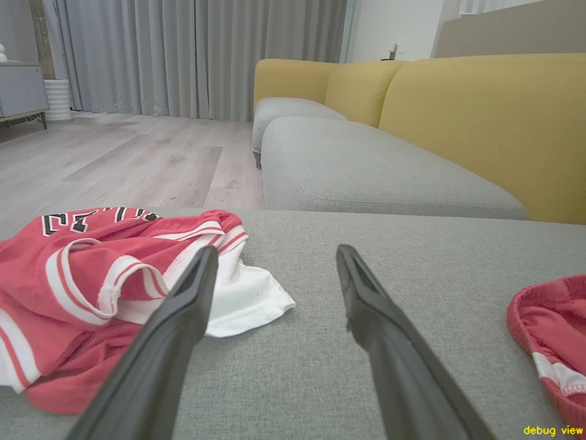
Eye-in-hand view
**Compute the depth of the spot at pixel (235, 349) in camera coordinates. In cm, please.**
20cm.

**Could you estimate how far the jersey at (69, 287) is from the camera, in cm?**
17cm.

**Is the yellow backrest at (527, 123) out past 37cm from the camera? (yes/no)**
Yes.

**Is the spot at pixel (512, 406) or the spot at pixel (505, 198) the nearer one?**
The spot at pixel (512, 406).

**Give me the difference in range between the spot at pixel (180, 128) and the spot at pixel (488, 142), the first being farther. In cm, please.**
196cm.

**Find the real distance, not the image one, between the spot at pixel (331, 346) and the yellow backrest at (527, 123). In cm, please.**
87cm.

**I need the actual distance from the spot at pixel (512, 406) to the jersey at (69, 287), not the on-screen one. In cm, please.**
28cm.

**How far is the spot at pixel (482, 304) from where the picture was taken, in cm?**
26cm.

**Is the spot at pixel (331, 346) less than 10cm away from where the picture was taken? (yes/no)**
No.

